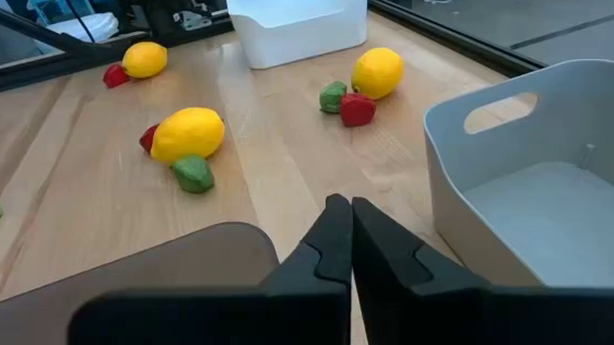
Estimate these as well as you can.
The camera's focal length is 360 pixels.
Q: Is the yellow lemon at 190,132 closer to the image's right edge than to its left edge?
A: no
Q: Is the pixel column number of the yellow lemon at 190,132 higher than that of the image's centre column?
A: no
